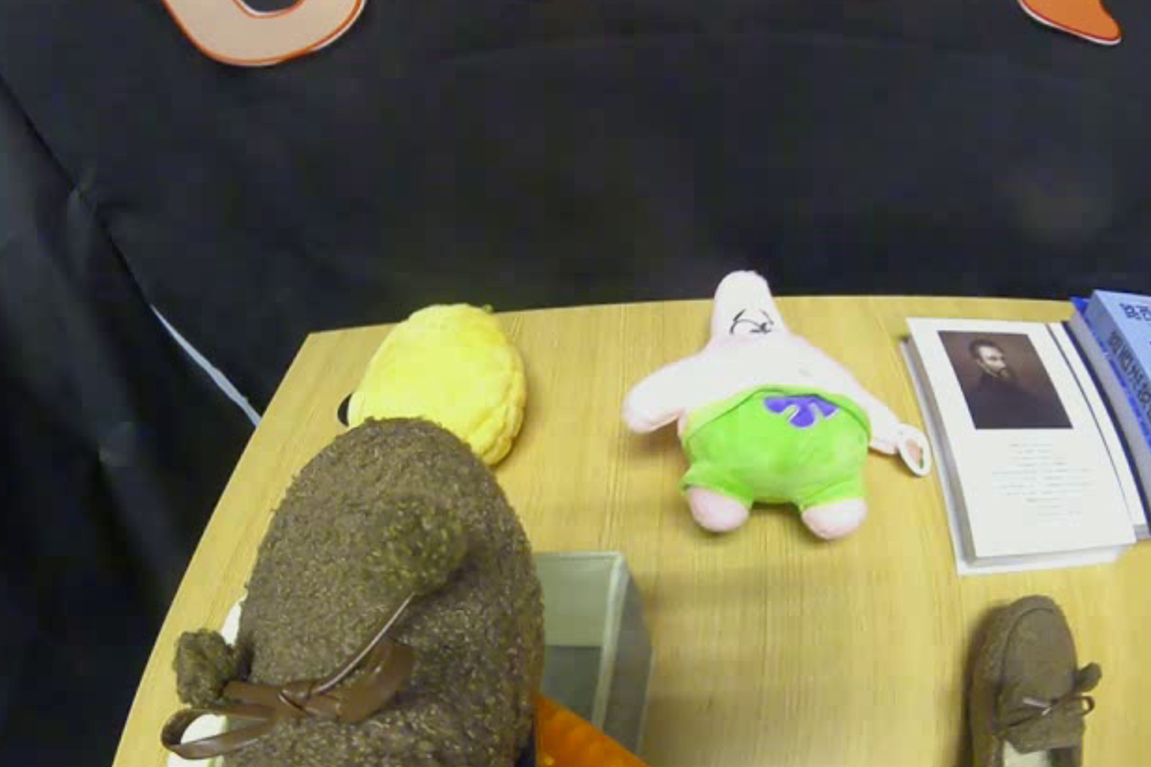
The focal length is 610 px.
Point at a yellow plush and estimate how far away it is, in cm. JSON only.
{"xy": [448, 372], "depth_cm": 48.7}
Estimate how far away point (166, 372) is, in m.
0.88
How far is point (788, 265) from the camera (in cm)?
60.6
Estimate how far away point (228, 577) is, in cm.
53.3
